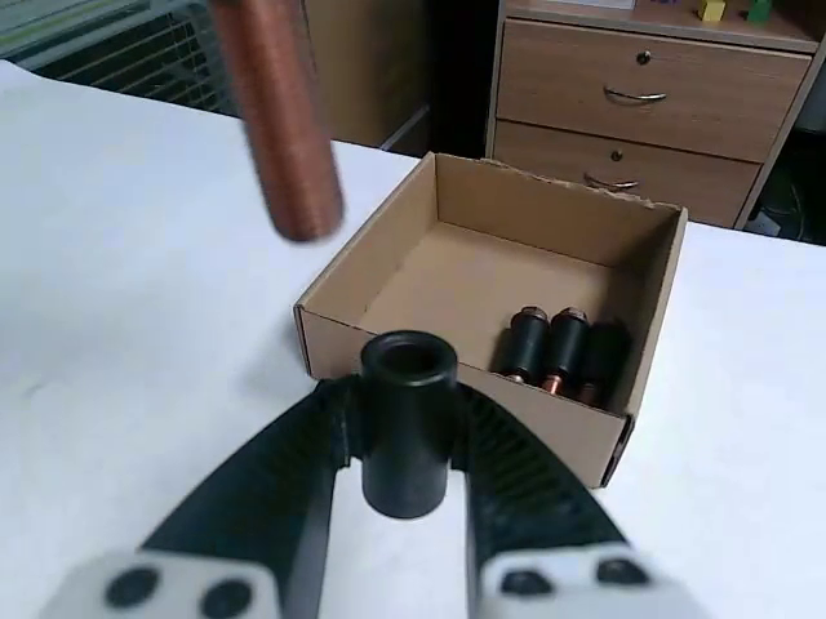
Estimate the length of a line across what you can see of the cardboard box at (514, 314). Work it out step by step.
Real size ≈ 15.3 cm
Endpoints: (327, 266), (653, 351)
Size in pixels = √((653 − 327)² + (351 − 266)²) = 337 px
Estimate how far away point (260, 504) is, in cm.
9.1
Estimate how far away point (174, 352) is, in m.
0.309
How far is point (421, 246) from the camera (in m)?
0.374
